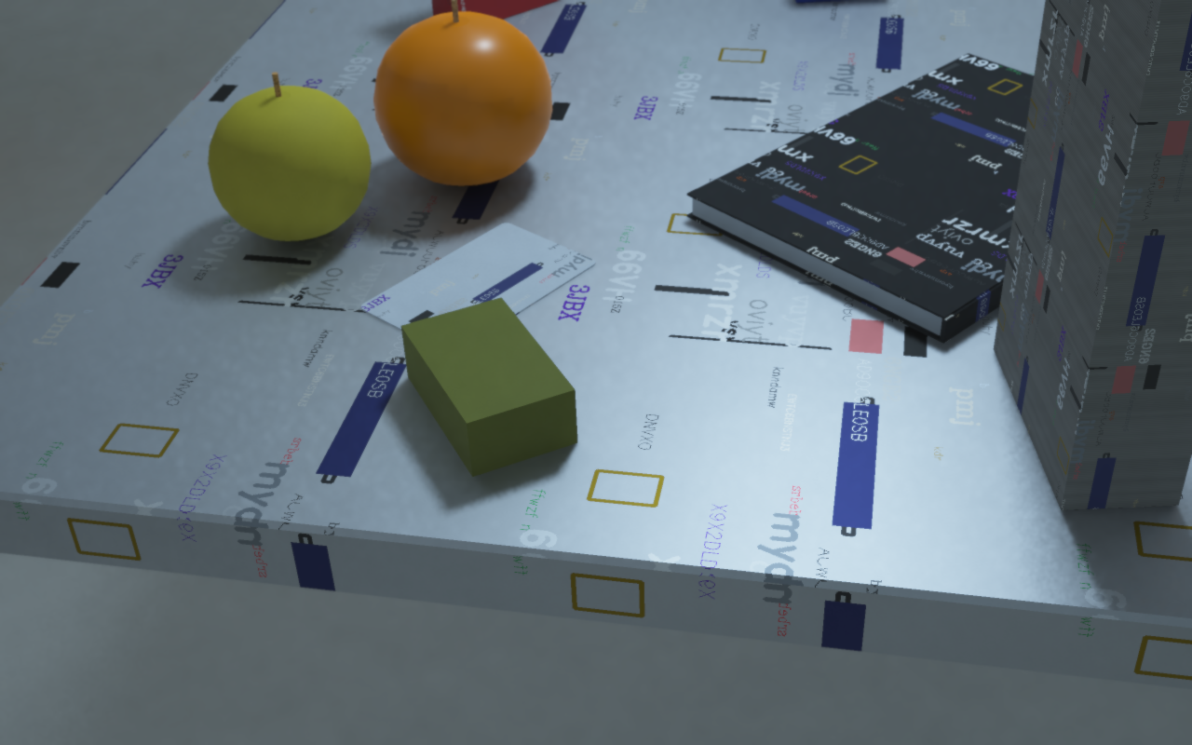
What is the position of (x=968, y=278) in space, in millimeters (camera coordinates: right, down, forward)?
(146, -37, 580)

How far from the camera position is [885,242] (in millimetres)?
605

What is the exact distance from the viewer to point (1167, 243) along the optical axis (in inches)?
16.80

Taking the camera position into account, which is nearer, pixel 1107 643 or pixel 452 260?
pixel 1107 643

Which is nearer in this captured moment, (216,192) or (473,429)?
(473,429)

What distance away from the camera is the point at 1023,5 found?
82.6 centimetres

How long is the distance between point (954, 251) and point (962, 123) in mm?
116

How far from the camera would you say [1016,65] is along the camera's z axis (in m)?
0.763

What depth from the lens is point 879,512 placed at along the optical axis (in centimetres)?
48.9

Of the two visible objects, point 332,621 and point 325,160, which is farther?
point 332,621

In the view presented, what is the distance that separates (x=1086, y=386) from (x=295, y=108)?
1.097 ft

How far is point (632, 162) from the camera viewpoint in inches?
27.26

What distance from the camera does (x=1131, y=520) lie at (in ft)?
1.581

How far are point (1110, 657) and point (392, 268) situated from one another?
0.323 meters

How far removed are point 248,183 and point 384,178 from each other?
0.308ft

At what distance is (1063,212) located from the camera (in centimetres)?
47.0

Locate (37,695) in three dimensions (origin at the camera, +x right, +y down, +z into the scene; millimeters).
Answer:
(-534, 309, 1422)
